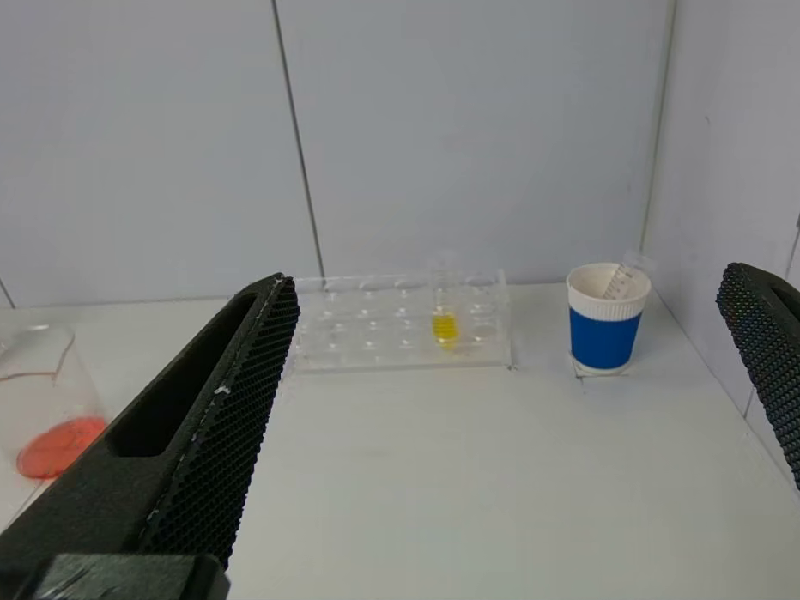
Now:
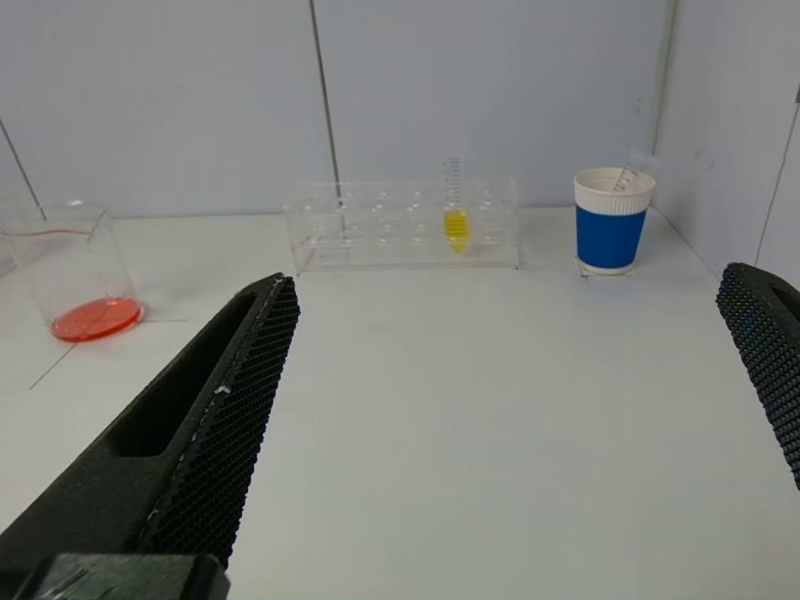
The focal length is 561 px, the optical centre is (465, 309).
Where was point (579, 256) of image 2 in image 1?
[574, 354]
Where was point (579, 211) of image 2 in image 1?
[573, 313]
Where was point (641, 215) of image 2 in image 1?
[636, 318]
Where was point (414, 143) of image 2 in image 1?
[399, 224]
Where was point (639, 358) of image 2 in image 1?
[639, 487]
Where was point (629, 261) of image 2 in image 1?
[625, 360]
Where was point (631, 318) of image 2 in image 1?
[629, 433]
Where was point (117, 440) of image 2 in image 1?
on the gripper
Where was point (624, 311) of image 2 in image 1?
[622, 422]
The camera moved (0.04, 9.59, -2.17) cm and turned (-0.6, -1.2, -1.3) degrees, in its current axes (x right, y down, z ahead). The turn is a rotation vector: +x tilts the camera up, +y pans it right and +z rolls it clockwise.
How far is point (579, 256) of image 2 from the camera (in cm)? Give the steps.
In image 1: (574, 354)
Lens distortion: small
Without the rotation = (574, 354) rotated by (0.6, 1.2, 1.3) degrees = (585, 351)
Shift in y = 351 - 256 = 95 px
Pixels from centre = 351 - 309 = 42 px
Depth = (focal length × move down - pixels from centre × move ahead) / shift = (561 × 9.59 - 42 × (-2.17)) / 95 = (5379.99 - (-91.14)) / 95 = 5471.13 / 95 = 57.6 cm
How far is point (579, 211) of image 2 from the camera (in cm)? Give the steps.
In image 1: (573, 313)
Lens distortion: small
Without the rotation = (573, 313) rotated by (0.6, 1.2, 1.3) degrees = (585, 310)
Shift in y = 310 - 211 = 99 px
Pixels from centre = 310 - 309 = 1 px
Depth = (focal length × move down - pixels from centre × move ahead) / shift = (561 × 9.59 - 1 × (-2.17)) / 99 = (5379.99 - (-2.17)) / 99 = 5382.16 / 99 = 54.4 cm
